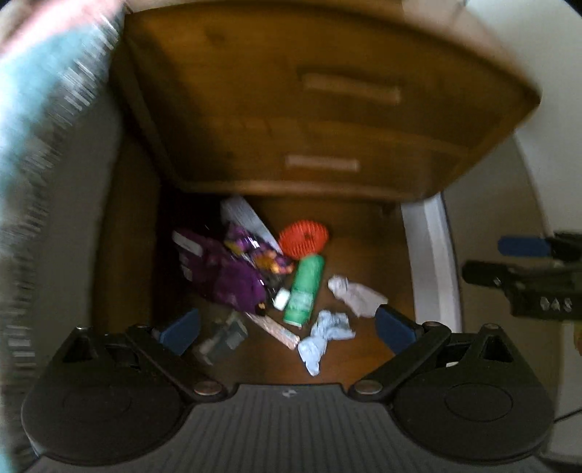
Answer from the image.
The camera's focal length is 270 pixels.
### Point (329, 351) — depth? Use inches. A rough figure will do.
19

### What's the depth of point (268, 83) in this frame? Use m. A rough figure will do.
0.23

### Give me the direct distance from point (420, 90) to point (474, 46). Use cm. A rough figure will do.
8

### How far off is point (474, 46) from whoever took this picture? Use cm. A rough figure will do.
16

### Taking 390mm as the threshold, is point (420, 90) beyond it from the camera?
No.

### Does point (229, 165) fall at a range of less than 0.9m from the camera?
Yes.

